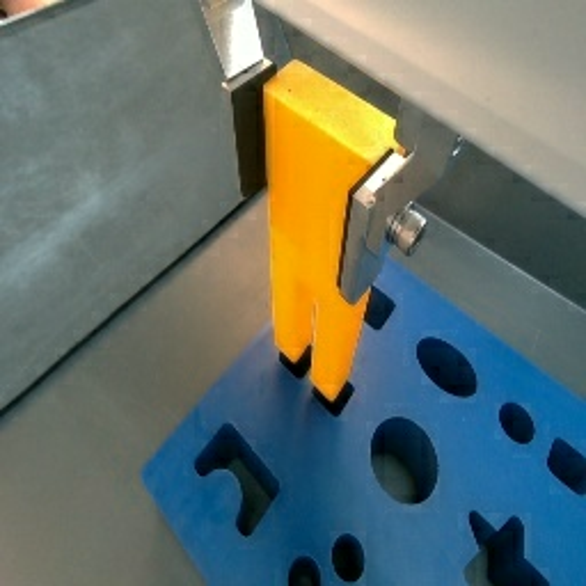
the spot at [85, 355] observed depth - 32.1 cm
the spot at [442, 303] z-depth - 28.8 cm
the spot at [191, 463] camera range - 22.7 cm
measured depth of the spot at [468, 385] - 26.6 cm
